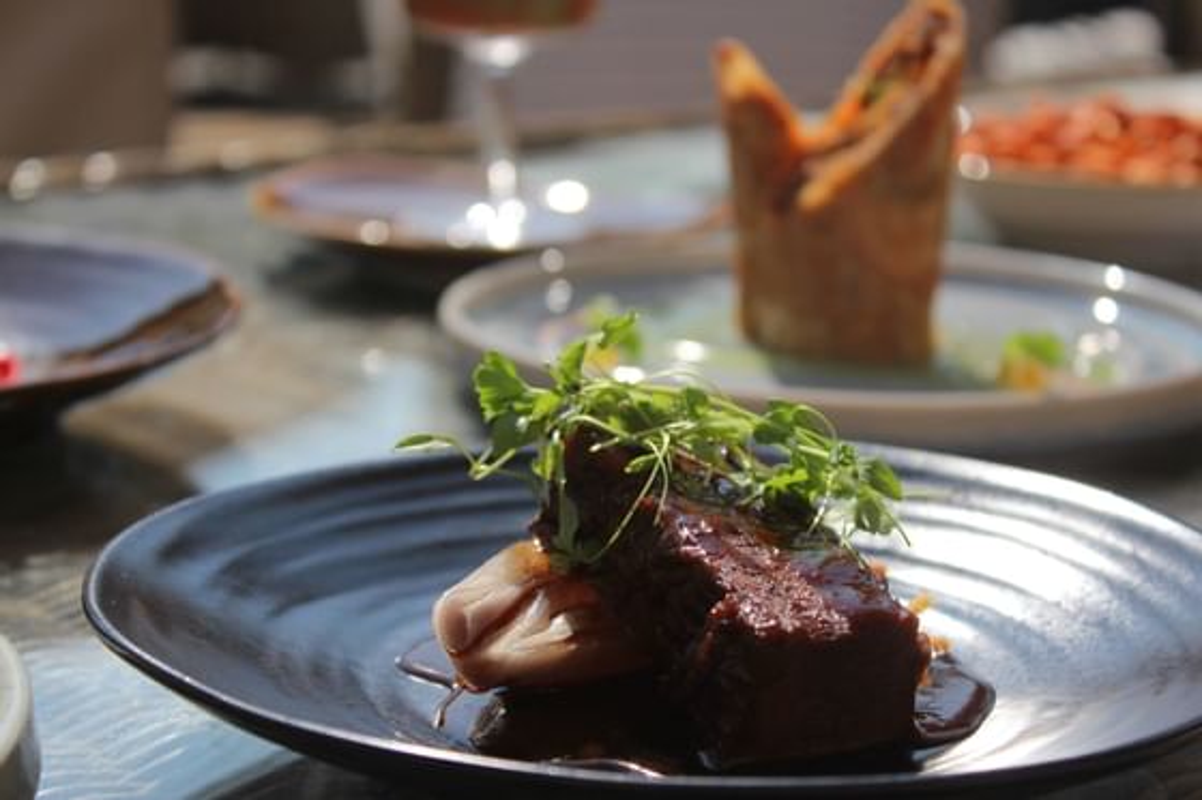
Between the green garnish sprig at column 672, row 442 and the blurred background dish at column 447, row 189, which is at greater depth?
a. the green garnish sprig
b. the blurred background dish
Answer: b
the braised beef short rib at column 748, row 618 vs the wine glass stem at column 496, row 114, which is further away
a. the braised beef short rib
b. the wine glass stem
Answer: b
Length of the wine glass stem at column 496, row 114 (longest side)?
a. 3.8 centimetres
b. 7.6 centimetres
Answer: b
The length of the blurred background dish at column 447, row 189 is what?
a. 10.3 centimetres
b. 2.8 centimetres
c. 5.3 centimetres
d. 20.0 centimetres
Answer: d
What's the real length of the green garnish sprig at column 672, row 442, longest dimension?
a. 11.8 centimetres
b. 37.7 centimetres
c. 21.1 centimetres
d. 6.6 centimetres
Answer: a
